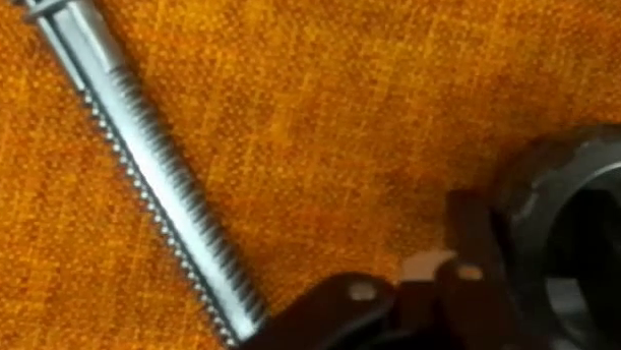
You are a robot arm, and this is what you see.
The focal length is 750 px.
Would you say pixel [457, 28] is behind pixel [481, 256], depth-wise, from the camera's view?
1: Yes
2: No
1
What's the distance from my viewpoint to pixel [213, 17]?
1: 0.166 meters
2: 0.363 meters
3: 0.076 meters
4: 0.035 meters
1
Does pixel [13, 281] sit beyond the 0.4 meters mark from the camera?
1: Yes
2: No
2
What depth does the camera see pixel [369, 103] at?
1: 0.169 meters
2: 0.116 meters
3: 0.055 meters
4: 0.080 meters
1
